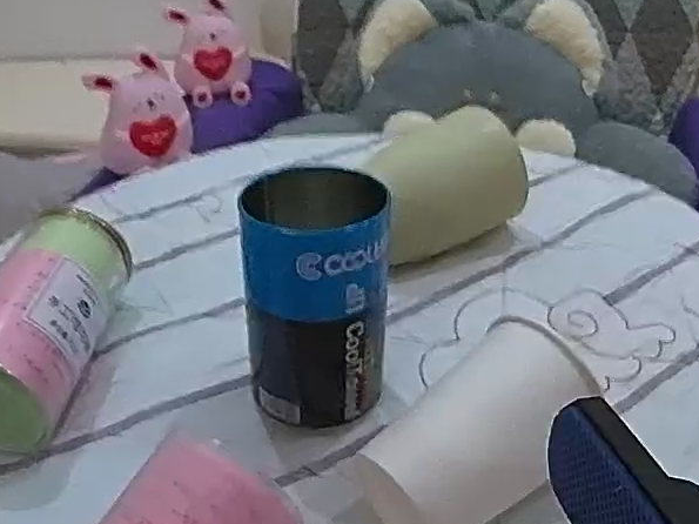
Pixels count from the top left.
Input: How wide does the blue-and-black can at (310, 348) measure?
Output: 6.0 cm
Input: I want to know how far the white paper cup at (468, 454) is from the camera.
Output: 24.1 cm
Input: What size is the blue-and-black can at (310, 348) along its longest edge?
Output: 12.0 cm
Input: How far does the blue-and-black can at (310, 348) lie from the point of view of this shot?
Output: 30.6 cm
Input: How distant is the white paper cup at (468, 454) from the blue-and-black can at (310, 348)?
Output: 8.8 cm
